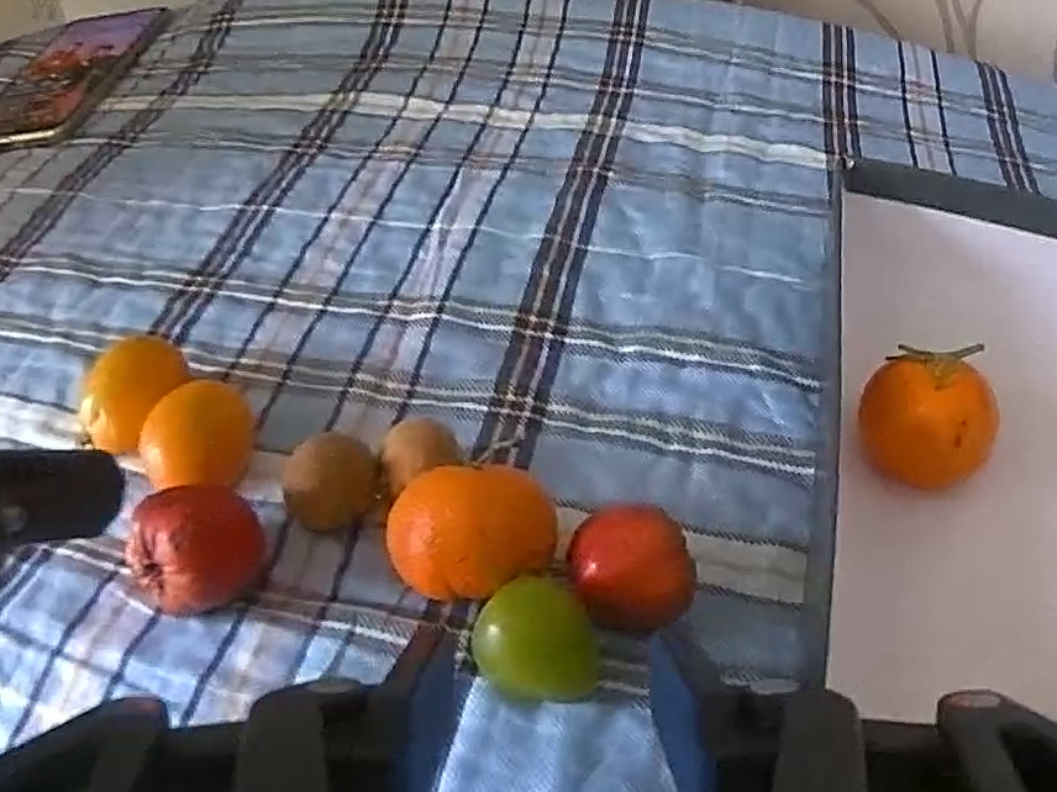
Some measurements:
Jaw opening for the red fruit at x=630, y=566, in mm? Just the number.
29
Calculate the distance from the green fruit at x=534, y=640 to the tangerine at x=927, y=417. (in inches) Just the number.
4.5
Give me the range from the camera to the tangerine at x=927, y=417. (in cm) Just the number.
22.2
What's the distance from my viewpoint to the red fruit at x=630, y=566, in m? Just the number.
0.201
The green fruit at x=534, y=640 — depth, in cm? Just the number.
19.0
